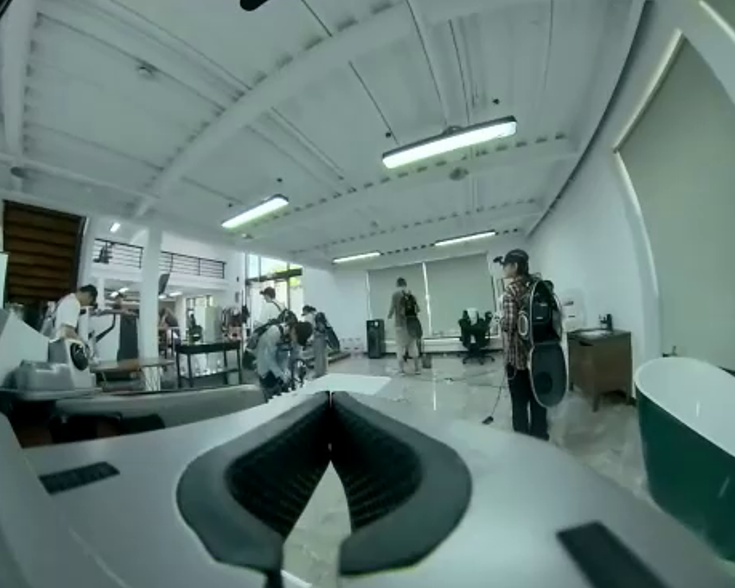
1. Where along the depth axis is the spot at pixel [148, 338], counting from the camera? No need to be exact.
Around 267 cm.
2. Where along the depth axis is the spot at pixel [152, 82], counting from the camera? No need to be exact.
Around 97 cm.
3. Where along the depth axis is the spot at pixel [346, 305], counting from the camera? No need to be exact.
Around 542 cm.
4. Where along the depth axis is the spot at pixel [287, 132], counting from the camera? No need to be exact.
Around 190 cm.
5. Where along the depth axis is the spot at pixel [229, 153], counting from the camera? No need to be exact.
Around 201 cm.
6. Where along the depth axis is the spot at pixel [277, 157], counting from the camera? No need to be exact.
Around 225 cm.
